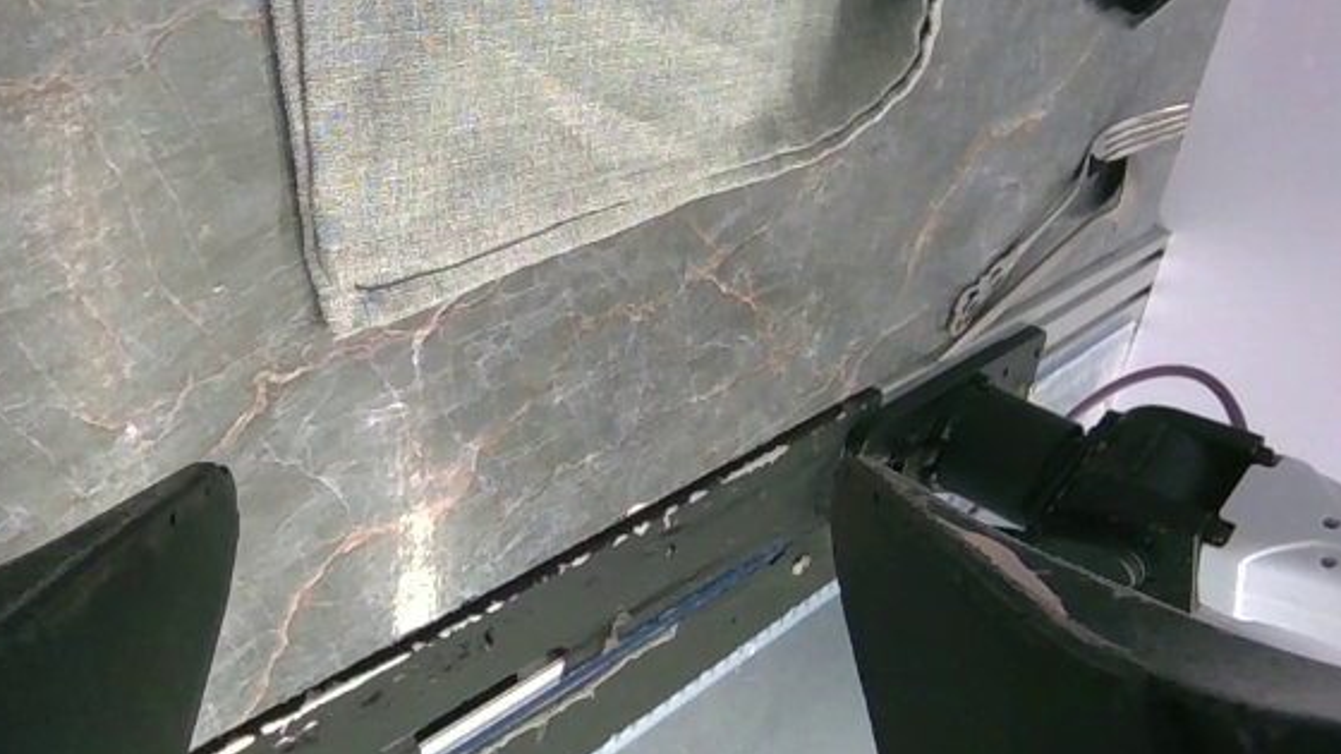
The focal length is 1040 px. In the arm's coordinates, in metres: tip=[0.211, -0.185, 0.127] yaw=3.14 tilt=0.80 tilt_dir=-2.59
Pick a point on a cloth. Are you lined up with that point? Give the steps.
Cloth: pixel (506, 104)
Going straight down, the gripper lands at: (171, 238)
Offset right in the picture ≈ 0.095 m
Offset up in the picture ≈ 0.013 m
Picture right, in the arm's axes = (cos(yaw), sin(yaw)) = (cos(3.14), sin(3.14)) = (-1.000, 0.002)
Picture up, in the arm's axes = (-sin(yaw), cos(yaw)) = (-0.002, -1.000)
Move = offset right · picture right + offset up · picture up = 0.095 · (-1.000, 0.002) + 0.013 · (-0.002, -1.000) = (-0.095, -0.013) m
New position = tip + move = (0.211, -0.185) + (-0.095, -0.013) = (0.116, -0.198) m
Distance to move = √((-0.095)² + (-0.013)²) = 0.096 m
Lined up (within 0.02 m)? 0.096 ≥ 0.02, so no
